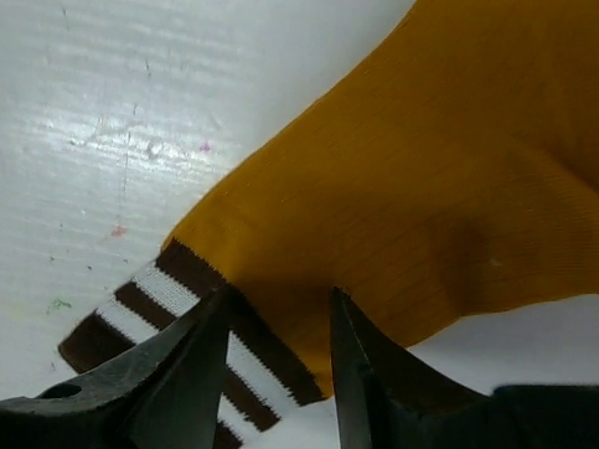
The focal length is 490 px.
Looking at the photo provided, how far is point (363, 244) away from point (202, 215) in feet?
0.162

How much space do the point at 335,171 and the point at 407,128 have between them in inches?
0.88

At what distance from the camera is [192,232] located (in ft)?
0.494

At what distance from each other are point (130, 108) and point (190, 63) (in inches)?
0.88

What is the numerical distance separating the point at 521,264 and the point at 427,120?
0.166 feet

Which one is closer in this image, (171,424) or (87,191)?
(171,424)

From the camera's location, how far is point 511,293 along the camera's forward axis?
0.479 feet

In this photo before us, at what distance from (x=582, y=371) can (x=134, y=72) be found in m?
0.171

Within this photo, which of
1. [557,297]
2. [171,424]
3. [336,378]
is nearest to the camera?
[171,424]

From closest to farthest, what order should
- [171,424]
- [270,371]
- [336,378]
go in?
1. [171,424]
2. [336,378]
3. [270,371]

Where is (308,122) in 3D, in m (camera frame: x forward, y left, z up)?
(0.135, -0.002, 0.028)

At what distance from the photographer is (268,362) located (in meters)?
0.167

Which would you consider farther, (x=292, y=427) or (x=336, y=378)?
(x=292, y=427)

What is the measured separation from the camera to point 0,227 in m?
0.160

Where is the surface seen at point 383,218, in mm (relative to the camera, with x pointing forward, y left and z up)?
(141, -24, 2)

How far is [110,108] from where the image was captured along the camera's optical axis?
14.2 centimetres

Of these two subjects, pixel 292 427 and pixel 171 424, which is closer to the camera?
pixel 171 424

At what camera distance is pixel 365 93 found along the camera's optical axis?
5.10 inches

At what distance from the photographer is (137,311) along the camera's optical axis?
16.6cm

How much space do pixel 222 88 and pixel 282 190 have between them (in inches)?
1.28

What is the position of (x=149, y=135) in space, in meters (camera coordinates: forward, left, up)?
(0.144, 0.044, 0.026)

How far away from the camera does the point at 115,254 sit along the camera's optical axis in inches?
6.32

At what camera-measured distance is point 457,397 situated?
0.071 meters
